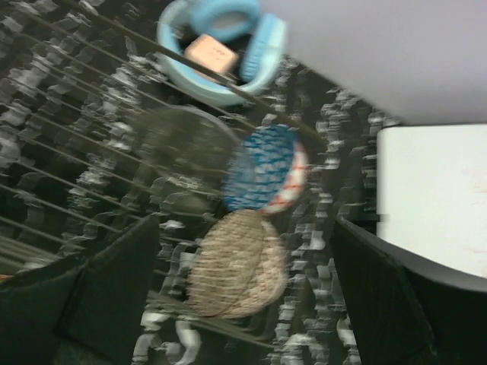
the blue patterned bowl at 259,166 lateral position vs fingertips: Right: 1.8 centimetres
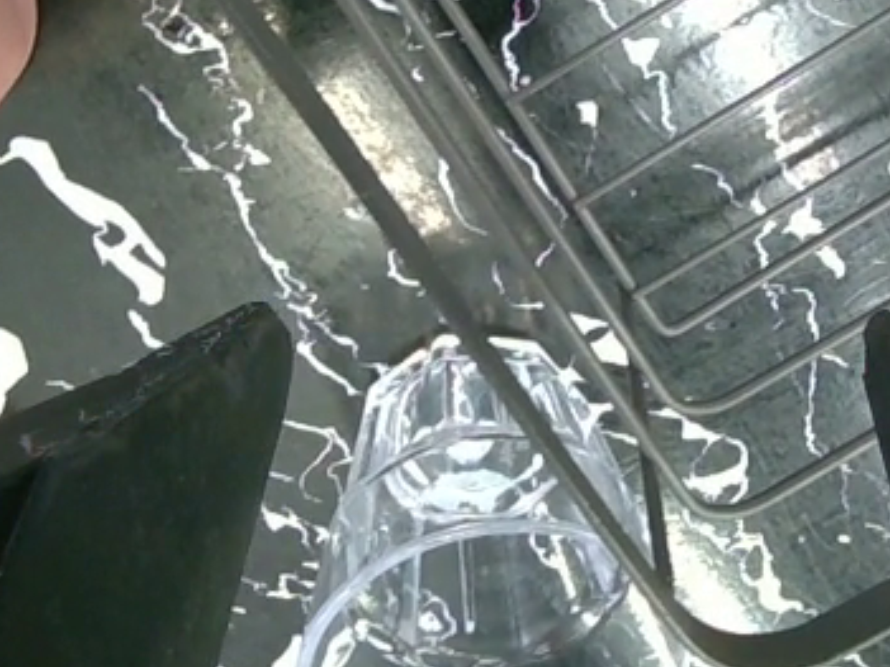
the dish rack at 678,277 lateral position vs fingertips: Right: 2.5 centimetres
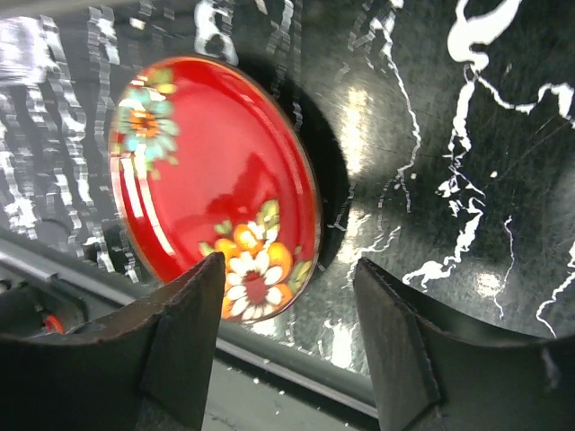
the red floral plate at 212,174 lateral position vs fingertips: Left: 4.5 centimetres
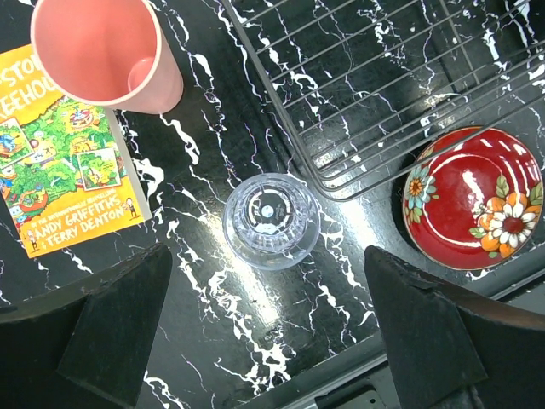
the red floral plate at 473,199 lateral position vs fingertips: Right: 22.7 centimetres
